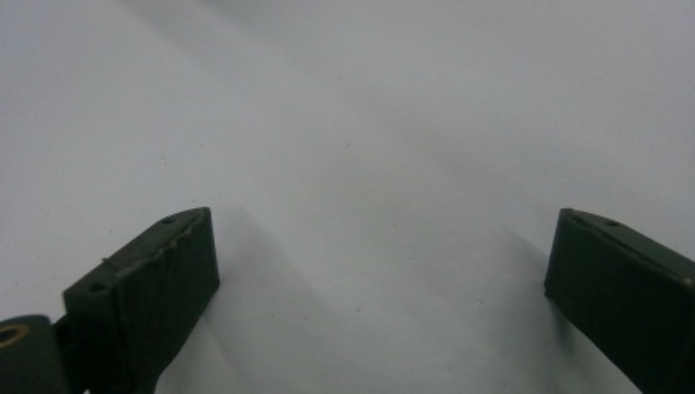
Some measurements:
pixel [405, 358] z distance from camera (millimetres) = 91
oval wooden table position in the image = Not in view
the white table seen at [369, 123] camera range (millimetres) = 126
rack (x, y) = No rack in view
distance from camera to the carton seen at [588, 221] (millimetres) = Not in the image
